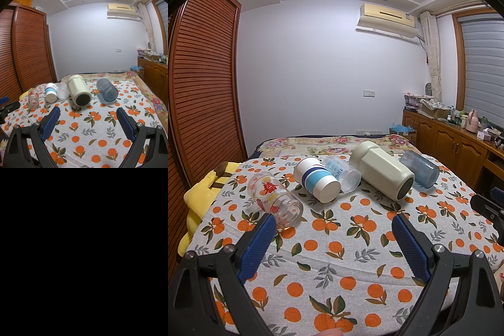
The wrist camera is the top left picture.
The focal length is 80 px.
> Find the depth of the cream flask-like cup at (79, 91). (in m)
~0.262 metres.
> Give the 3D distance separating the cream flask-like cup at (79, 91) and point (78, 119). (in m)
~0.090 metres.
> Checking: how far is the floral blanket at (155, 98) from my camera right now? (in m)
~0.549 metres.
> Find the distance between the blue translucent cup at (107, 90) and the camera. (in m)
~0.274 metres.
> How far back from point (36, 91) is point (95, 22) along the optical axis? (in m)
~1.317 metres.
